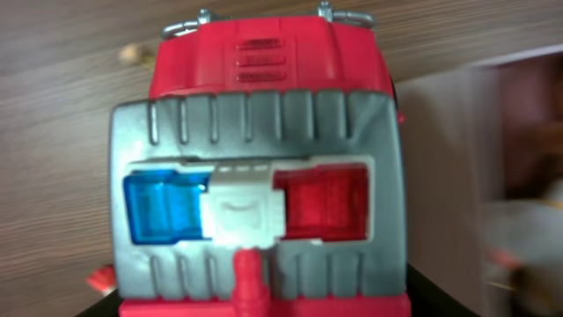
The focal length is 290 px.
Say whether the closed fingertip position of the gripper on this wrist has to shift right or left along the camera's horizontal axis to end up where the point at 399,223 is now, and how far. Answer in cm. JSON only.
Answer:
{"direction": "right", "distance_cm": 2.4}

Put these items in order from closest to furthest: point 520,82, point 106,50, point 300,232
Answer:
point 300,232 → point 106,50 → point 520,82

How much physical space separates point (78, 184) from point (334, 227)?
207 mm

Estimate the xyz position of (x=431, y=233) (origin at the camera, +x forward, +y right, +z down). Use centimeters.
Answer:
(22.0, 11.6, 5.8)

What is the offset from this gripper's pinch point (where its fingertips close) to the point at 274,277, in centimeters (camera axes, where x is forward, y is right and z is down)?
(-4.0, -0.1, -1.1)

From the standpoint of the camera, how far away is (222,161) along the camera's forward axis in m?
0.055

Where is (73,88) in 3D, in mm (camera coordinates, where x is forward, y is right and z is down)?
(187, -139, -47)

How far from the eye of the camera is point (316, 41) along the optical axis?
0.064 meters

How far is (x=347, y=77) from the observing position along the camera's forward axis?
0.064 metres

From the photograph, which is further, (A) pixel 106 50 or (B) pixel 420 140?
(B) pixel 420 140

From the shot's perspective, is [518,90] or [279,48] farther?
[518,90]

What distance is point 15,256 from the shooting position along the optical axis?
20.0cm

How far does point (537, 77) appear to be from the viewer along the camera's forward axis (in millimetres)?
207

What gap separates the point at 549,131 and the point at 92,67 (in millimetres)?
323

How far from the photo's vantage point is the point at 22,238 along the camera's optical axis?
19.9cm

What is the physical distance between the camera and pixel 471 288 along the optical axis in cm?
21.7

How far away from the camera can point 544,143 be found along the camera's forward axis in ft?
0.679

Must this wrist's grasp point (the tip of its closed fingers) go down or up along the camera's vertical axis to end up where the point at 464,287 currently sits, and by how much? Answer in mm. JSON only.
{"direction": "down", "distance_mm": 66}

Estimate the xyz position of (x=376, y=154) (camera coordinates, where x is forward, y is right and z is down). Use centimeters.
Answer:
(5.4, 1.8, -0.1)

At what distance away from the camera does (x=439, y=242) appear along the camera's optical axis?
221mm

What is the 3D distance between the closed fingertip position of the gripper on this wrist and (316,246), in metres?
0.045

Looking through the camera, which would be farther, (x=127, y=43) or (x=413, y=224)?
(x=413, y=224)

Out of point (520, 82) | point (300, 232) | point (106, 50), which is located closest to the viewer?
point (300, 232)

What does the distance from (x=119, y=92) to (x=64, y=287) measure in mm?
148

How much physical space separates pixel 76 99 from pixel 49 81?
2.0 centimetres

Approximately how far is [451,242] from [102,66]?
0.930 feet
